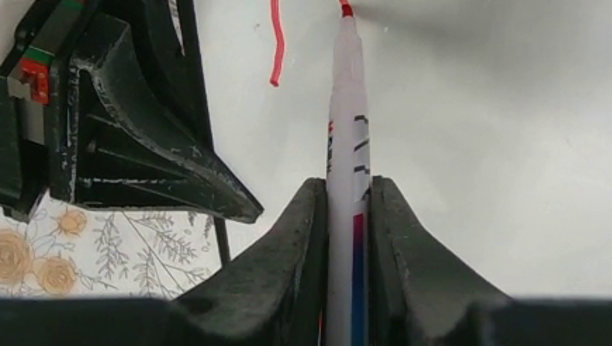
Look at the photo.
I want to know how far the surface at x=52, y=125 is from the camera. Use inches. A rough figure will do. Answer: It's about 8 in away.
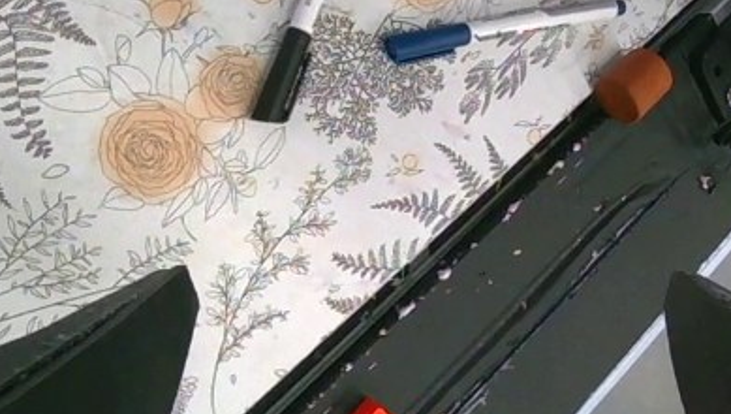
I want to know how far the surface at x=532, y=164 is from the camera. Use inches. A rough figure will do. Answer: It's about 16 in away.
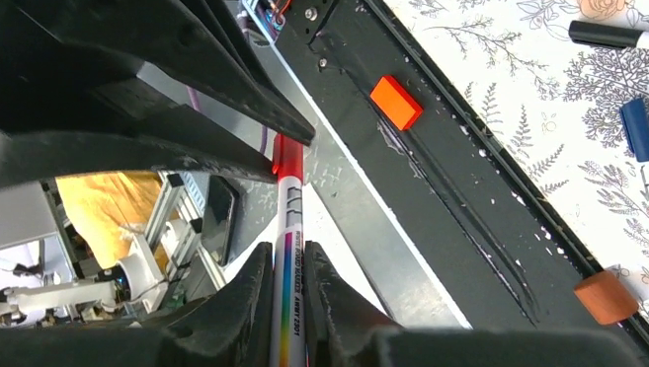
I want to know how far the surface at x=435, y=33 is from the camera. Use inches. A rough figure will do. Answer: It's about 15 in away.
